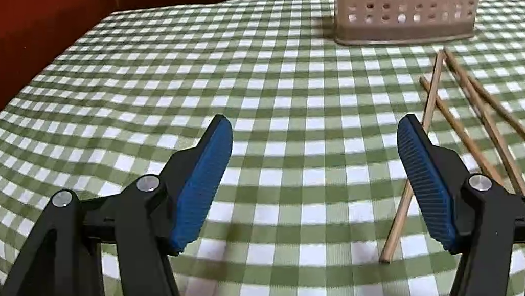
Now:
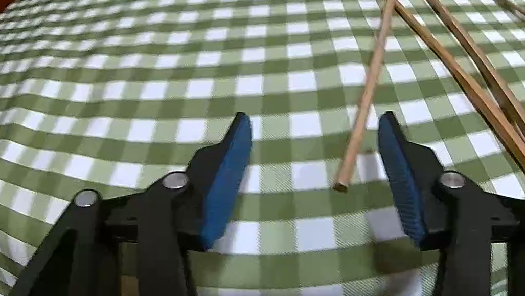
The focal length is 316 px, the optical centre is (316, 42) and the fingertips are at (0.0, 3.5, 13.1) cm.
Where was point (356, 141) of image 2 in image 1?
[399, 227]
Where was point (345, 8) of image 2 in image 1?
[391, 101]
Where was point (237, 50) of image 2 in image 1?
[299, 142]
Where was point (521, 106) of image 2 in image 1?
out of view
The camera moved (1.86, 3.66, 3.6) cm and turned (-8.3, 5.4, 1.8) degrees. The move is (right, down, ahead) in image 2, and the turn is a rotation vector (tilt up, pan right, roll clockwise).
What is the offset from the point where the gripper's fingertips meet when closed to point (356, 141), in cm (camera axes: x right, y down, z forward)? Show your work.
Match in image 1: (399, 227)
Lens distortion: too large to triangulate
Estimated depth ~ 14.2 cm
Right of the camera ~ 1.9 cm
Down from the camera ~ 4.7 cm
From the fingertips = (right, down, depth) - fingertips = (1.9, 4.7, 14.2) - (0.0, 3.5, 13.1) = (1.9, 1.2, 1.1) cm
Between the fingers? maybe
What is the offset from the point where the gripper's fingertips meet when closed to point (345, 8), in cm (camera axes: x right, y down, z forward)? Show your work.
Match in image 1: (391, 101)
Lens distortion: small
Without the rotation = (391, 101) rotated by (8.3, -5.4, -1.8) degrees = (360, 52)
Shift in y = 52 - 8 = 44 px
Pixels from centre = 52 - 42 = 10 px
Depth = (focal length * move down - pixels from centre * move ahead) / shift = (316 * 3.66 - 10 * 3.6) / 44 = (1156.56 - 36) / 44 = 1120.56 / 44 = 25.5 cm
Right of the camera = (x - centre x) * depth / focal length = (345 - 316) * 25.5 / 316 = 2.3 cm
Down from the camera = (y - centre y) * depth / focal length = (8 - 42) * 25.5 / 316 = -2.7 cm
From the fingertips = (right, down, depth) - fingertips = (2.3, -2.7, 25.5) - (0.0, 3.5, 13.1) = (2.3, -6.2, 12.4) cm
Between the fingers? no
